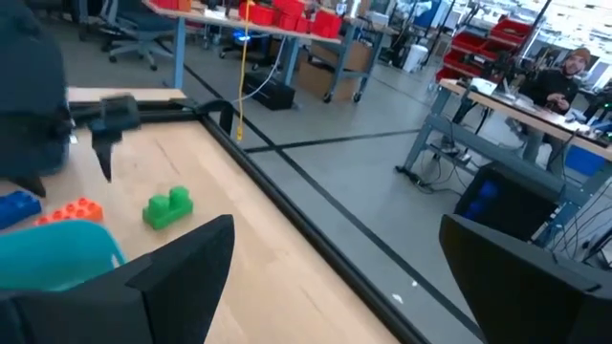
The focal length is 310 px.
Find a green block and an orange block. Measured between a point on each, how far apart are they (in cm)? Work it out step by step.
Green block: at (166, 209), depth ≈ 42.3 cm
Orange block: at (81, 209), depth ≈ 39.0 cm
Gap across the image ≈ 9.4 cm
Depth gap = 42.3 - 39.0 = 3.3 cm
Distance = sqrt(gap across the image^2 + depth gap^2) = sqrt(9.4^2 + 3.3^2) = 10.0 cm
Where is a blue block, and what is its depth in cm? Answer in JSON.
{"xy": [20, 204], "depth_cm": 37.2}
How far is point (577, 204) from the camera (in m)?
1.86
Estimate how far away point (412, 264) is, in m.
1.76
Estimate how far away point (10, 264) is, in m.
0.28
